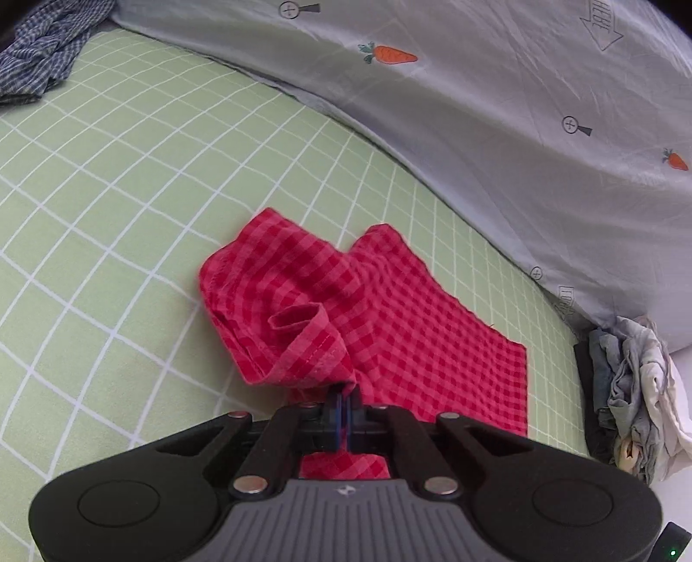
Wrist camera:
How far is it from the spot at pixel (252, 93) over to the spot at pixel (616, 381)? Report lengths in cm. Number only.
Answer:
70.6
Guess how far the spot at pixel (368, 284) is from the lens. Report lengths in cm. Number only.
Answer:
26.3
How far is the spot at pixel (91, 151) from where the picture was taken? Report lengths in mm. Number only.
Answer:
175
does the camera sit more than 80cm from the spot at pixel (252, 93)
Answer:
Nope.
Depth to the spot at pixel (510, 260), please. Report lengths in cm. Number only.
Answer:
50.2
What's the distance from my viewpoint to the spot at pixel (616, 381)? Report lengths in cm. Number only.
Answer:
40.4
